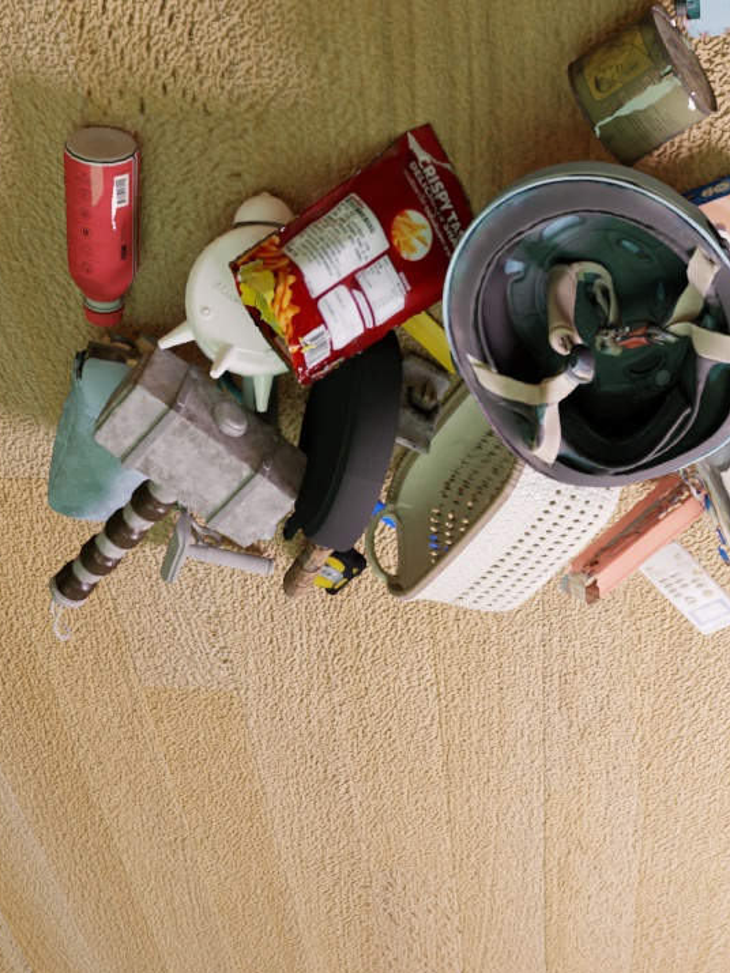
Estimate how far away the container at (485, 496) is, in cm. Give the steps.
Opposite edges: (497, 437), (392, 595)
Actual span across the view ≈ 17.5 cm
Span in pixels = √((497 - 392)² + (595 - 437)²) = 190 px
Focal length ≈ 1250 px
Depth = focal length × actual span / span in pixels = 1250 × 17.5 / 190 = 115.1 cm
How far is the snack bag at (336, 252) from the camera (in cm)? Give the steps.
Opposite edges: (261, 332), (461, 183)
Actual span across the view ≈ 20.3 cm
Span in pixels = √((461 - 261)² + (332 - 183)²) = 249 px
Depth = focal length × actual span / span in pixels = 1250 × 20.3 / 249 = 101.9 cm
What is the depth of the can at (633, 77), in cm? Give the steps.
Opposite edges: (586, 121), (694, 52)
Actual span across the view ≈ 9.4 cm
Span in pixels = √((694 - 586)² + (121 - 52)²) = 128 px
Depth = focal length × actual span / span in pixels = 1250 × 9.4 / 128 = 91.8 cm
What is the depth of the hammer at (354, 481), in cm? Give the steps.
Opposite edges: (389, 335), (309, 589)
Actual span across the view ≈ 26.0 cm
Span in pixels = √((389 - 309)² + (589 - 335)²) = 266 px
Depth = focal length × actual span / span in pixels = 1250 × 26.0 / 266 = 122.2 cm
